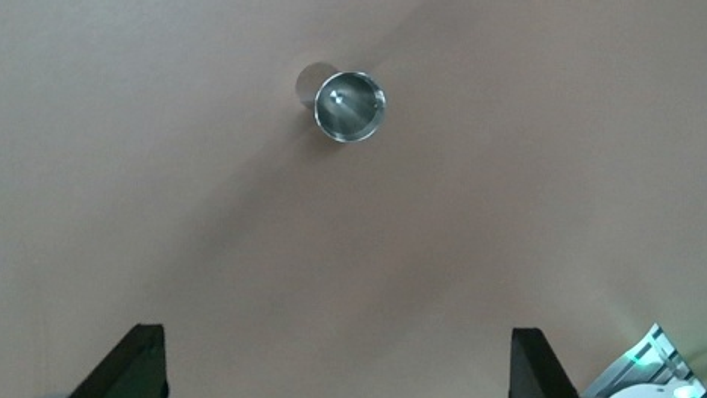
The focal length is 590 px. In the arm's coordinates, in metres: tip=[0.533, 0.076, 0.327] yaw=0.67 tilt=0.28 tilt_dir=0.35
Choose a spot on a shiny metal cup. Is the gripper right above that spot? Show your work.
Shiny metal cup: at (347, 102)
Where the gripper would land: (256, 124)
Offset right in the image: about 0.056 m
Offset up in the image: about 0.030 m
Image right, in the arm's axes = (cos(yaw), sin(yaw)) = (cos(0.67), sin(0.67)) = (0.784, 0.621)
Image up, in the arm's axes = (-sin(yaw), cos(yaw)) = (-0.621, 0.784)
Move = offset right * image right + offset up * image up = 0.056 * (0.784, 0.621) + 0.030 * (-0.621, 0.784) = (0.025, 0.058) m
Goal = tip + move = (0.533, 0.076) + (0.025, 0.058) = (0.558, 0.134) m
Length of the move = sqrt(0.025^2 + 0.058^2) = 0.063 m
Lined up (within 0.02 m)? 0.063 >= 0.02, so no
